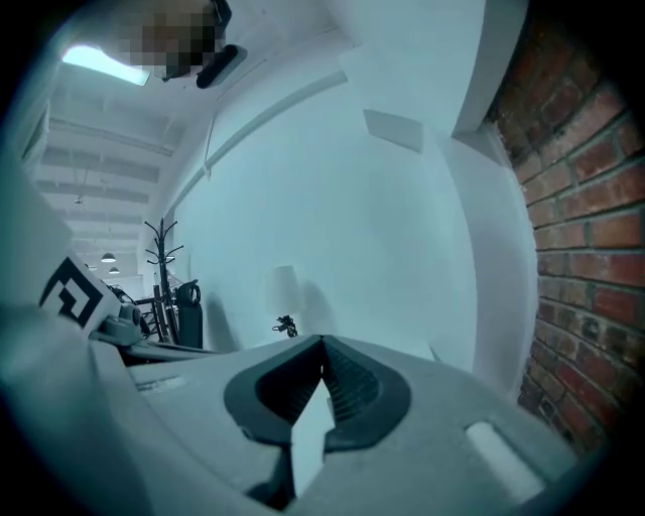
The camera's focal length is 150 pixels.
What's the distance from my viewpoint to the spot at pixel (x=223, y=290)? 95.4 cm.
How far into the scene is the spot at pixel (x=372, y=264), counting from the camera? 55.8 cm.
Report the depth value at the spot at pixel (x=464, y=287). 38.3 cm.
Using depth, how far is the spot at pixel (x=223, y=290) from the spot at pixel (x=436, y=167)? 133.3 cm.
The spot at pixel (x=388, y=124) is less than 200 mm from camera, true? Nope.
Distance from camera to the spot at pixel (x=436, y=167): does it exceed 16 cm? Yep.
